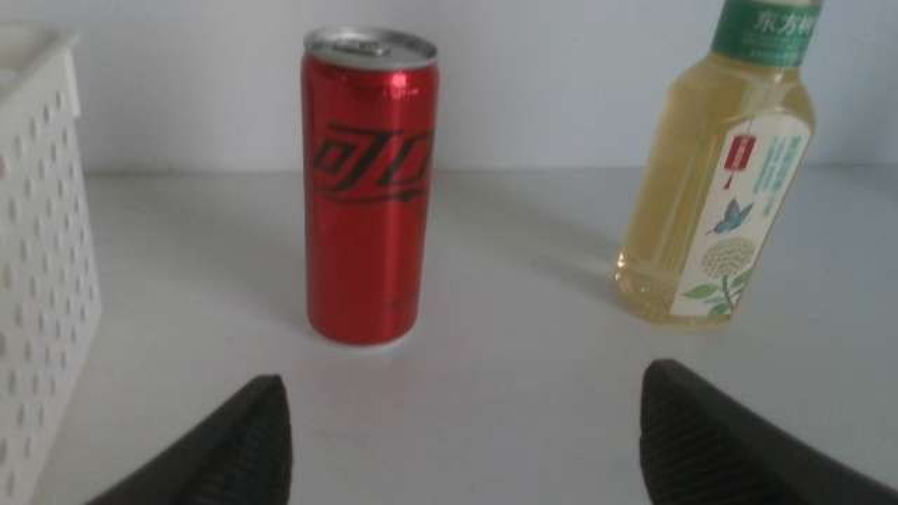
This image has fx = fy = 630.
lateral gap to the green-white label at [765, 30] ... 14 cm right
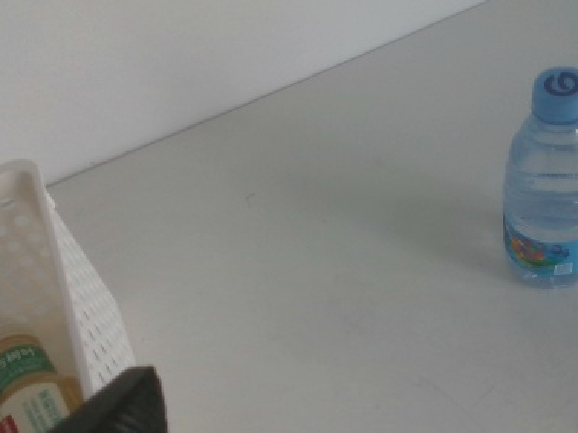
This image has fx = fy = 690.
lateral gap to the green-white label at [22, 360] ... 23 cm left
